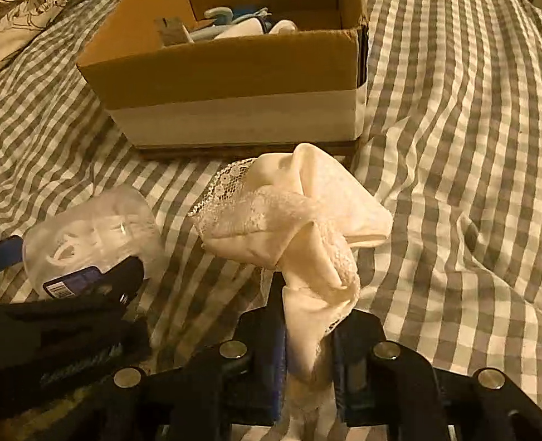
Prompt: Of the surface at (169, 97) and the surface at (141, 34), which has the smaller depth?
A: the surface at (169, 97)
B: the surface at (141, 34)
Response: A: the surface at (169, 97)

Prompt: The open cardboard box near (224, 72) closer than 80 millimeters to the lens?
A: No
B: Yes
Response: A: No

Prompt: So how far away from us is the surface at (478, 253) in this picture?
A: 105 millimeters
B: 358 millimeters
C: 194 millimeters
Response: C: 194 millimeters

